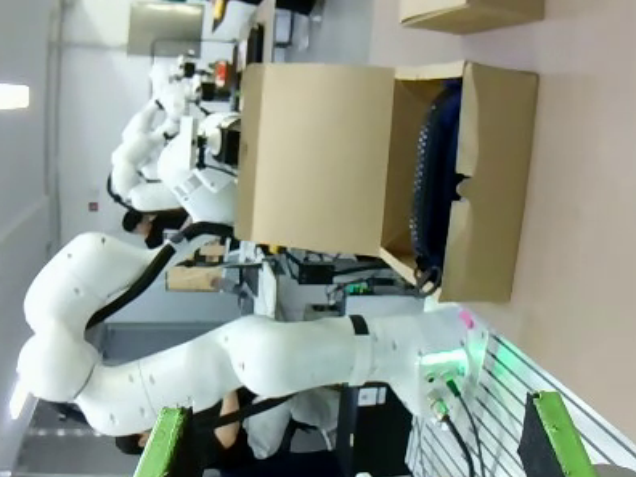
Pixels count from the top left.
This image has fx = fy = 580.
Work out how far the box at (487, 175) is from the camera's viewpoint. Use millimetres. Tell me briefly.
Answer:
The distance from the camera to the box at (487, 175) is 552 millimetres.
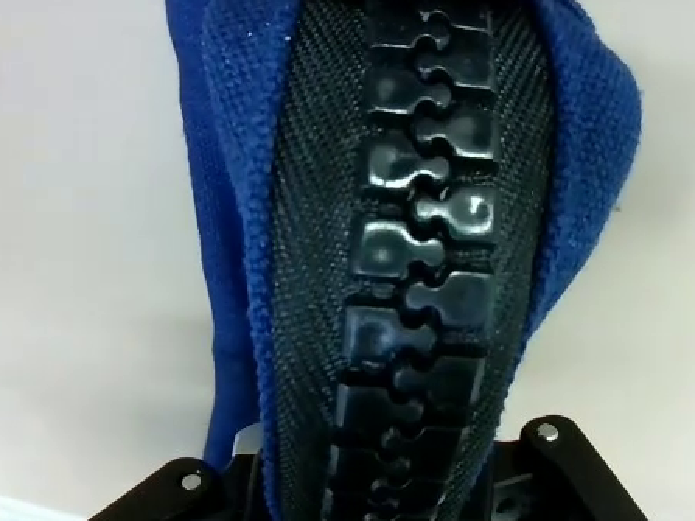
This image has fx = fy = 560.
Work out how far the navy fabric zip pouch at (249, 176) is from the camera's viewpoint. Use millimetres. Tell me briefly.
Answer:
The distance from the camera to the navy fabric zip pouch at (249, 176) is 62 millimetres.
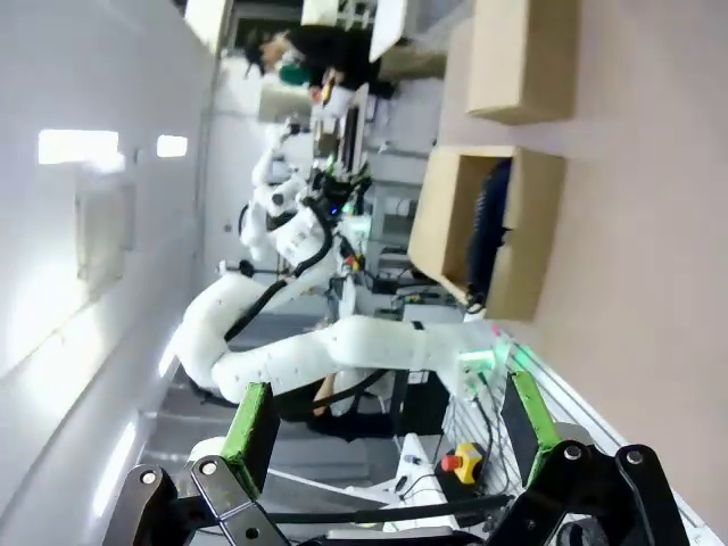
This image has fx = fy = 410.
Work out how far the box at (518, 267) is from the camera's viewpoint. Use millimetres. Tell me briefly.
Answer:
The distance from the camera to the box at (518, 267) is 542 millimetres.
